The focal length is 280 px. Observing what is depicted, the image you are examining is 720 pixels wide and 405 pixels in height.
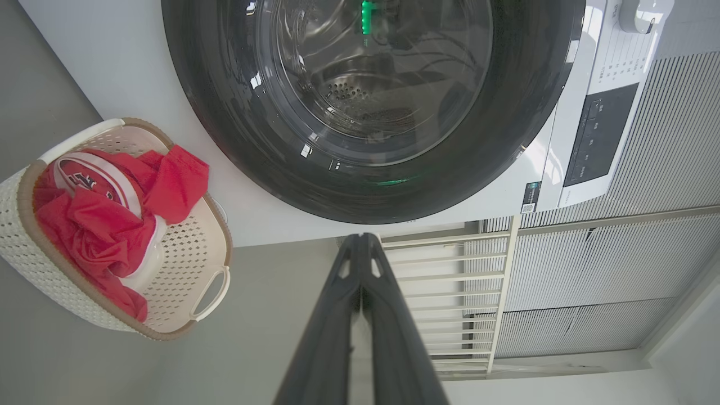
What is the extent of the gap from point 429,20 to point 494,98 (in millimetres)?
135

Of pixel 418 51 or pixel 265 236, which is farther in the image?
pixel 265 236

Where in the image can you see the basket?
(185, 259)

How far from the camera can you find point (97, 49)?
0.36 meters

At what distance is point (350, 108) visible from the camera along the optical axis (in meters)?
0.44

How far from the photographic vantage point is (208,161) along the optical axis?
0.45 meters

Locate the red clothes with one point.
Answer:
(96, 225)

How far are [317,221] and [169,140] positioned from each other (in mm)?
267

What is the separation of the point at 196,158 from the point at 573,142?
58.8 centimetres

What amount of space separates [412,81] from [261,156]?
0.25 m

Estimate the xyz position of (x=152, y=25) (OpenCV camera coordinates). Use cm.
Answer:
(-27.6, -25.4, 34.2)

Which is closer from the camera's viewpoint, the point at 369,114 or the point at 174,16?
the point at 174,16

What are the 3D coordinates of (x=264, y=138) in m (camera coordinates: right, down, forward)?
(-0.149, -0.121, 0.418)

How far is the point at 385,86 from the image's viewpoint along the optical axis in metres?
0.42

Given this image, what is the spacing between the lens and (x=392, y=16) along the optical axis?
365 millimetres

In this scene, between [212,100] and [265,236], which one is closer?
[212,100]

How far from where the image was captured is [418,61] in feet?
1.27

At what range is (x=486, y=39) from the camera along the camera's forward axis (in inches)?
13.15

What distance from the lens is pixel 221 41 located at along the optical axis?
1.091 ft
